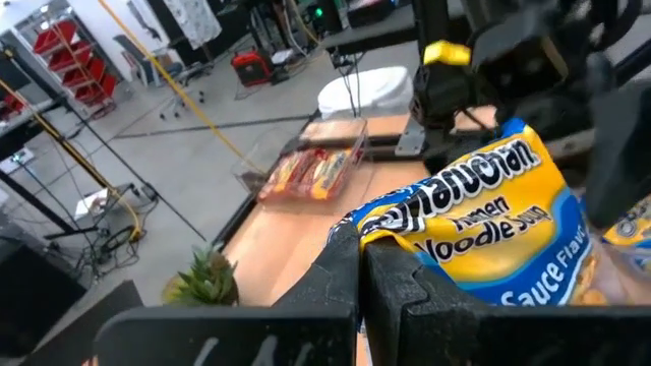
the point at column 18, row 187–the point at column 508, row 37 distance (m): 3.16
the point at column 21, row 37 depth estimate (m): 4.22
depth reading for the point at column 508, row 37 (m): 0.21
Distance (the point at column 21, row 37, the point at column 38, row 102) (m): 3.03
